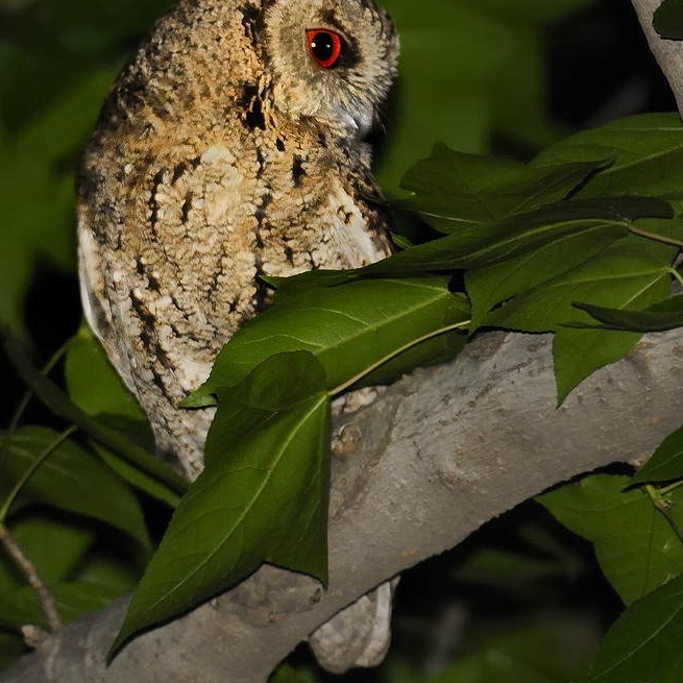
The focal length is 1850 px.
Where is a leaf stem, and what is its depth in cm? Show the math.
Location: (396, 352)
Edge pixels: (330, 392), (469, 318)
Size in the image = √((469 − 330)² + (392 − 318)²) = 157 px
True size ≈ 4.1 cm
Distance from the camera = focal length × true size / size in the image = 1850 × 4.1 / 157 = 48.3 cm
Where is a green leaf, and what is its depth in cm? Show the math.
Location: (527, 238)
Edge pixels: (358, 272), (669, 209)
Size in the image = √((669 − 358)² + (272 − 209)²) = 317 px
True size ≈ 7.6 cm
Distance from the camera = focal length × true size / size in the image = 1850 × 7.6 / 317 = 44.4 cm
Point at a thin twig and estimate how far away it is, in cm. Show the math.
Location: (31, 578)
Edge pixels: (1, 527), (61, 627)
Size in the image = √((61 − 1)² + (627 − 527)²) = 117 px
True size ≈ 3.6 cm
Distance from the camera = focal length × true size / size in the image = 1850 × 3.6 / 117 = 56.9 cm
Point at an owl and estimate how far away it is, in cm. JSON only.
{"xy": [233, 190], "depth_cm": 57.6}
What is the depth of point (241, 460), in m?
0.46
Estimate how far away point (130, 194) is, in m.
0.59
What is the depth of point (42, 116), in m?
0.71
